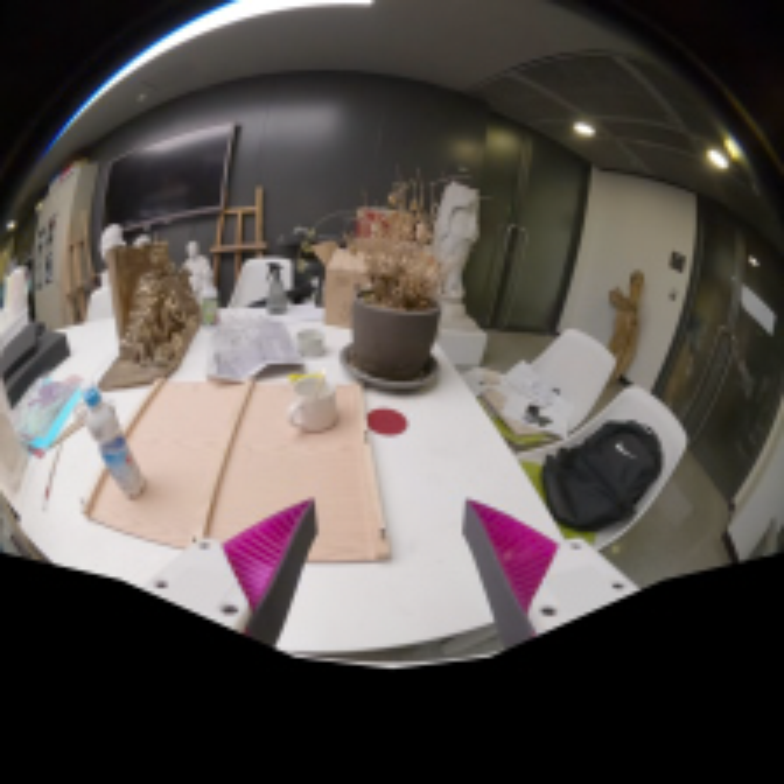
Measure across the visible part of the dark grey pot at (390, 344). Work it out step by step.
Actual size ≈ 17.8 cm
Edge pixels: (356, 334), (428, 347)
Size in the image = √((428 - 356)² + (347 - 334)²) = 73 px
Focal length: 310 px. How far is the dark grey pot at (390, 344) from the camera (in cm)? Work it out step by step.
Depth = focal length × actual size / size in the image = 310 × 17.8 / 73 = 75.6 cm
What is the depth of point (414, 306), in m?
0.751
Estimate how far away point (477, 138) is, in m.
2.097
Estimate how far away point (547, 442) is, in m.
1.098
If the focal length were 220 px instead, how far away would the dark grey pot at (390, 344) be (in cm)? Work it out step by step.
Depth = focal length × actual size / size in the image = 220 × 17.8 / 73 = 53.6 cm
